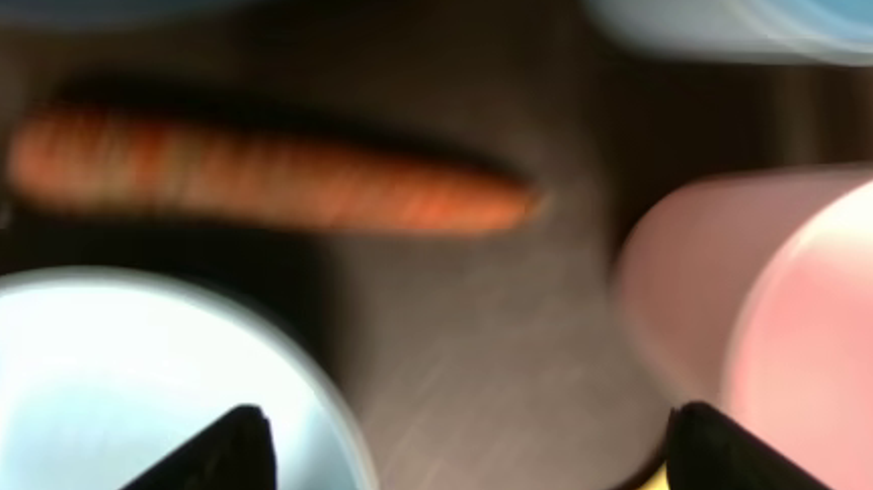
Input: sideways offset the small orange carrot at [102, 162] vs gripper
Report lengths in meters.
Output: 0.083 meters to the left, roughly.
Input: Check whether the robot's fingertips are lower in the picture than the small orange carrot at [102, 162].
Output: Yep.
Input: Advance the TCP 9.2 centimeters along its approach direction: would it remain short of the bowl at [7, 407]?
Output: Nope.
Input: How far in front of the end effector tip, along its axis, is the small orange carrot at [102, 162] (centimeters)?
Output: 6.9 centimeters ahead.
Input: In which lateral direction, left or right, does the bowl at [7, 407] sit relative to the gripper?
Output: Left.
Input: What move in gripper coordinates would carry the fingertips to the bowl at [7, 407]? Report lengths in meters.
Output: You'd move 0.119 meters to the left, 0.050 meters down and 0.059 meters forward.
